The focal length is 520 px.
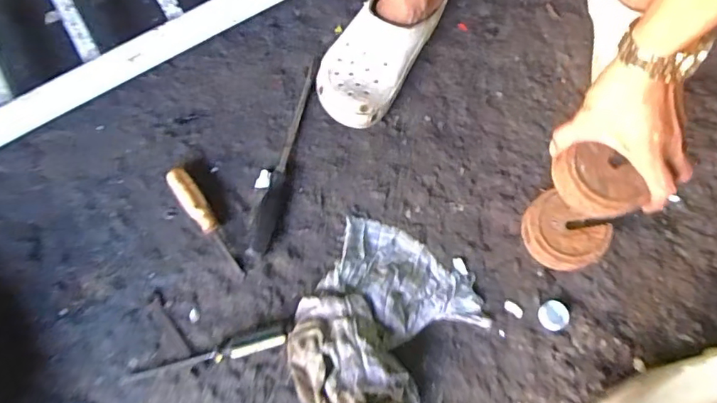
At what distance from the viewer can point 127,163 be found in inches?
28.34

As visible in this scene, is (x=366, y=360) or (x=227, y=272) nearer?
(x=366, y=360)

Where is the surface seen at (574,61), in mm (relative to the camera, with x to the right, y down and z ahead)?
(308, -200, 737)

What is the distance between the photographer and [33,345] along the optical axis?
0.654m

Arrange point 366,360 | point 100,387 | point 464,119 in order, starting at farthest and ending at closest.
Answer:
point 464,119 > point 100,387 > point 366,360

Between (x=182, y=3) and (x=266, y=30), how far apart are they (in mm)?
116

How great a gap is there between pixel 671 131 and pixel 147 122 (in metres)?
0.632

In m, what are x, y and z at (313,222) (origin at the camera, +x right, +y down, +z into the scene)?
(-0.059, 0.028, 0.684)

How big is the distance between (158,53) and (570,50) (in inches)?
22.22

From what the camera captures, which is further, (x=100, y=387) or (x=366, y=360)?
(x=100, y=387)

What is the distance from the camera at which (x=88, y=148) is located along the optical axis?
28.35 inches

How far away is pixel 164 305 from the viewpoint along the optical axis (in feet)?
2.181

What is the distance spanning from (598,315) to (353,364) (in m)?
0.309

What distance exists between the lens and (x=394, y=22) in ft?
2.235

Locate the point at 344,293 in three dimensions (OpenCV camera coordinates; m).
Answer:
(-0.016, 0.113, 0.641)

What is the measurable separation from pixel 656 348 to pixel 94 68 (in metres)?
0.774

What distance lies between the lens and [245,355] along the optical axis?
2.066ft

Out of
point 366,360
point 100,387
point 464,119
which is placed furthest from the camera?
point 464,119

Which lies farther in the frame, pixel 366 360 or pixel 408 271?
pixel 408 271

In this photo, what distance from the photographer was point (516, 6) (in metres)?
0.780

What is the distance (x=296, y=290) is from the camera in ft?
2.180

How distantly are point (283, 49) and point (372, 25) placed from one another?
0.460 feet

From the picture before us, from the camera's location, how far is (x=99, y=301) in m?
0.672
